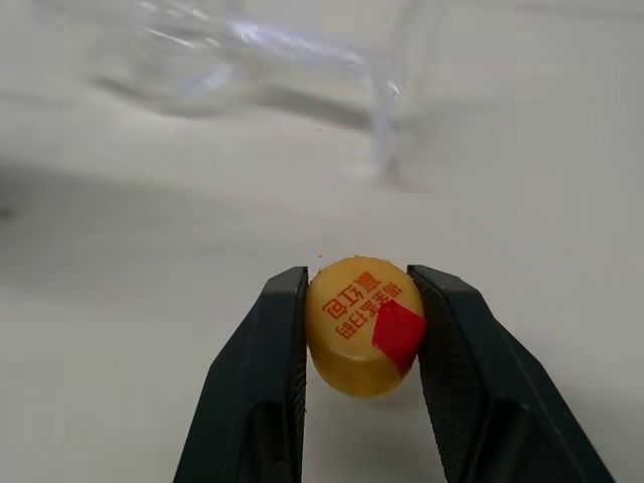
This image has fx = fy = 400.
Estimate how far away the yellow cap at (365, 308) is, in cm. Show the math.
Real size ~ 3.0 cm
Edge pixels: (365, 257), (365, 395)
Size in the image = 395 - 257 = 138 px
Depth = focal length * real size / size in the image = 400 * 3.0 / 138 = 8.7 cm
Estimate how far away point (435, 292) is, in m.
0.080
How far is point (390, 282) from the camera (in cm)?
8.6
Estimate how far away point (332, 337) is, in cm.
7.9
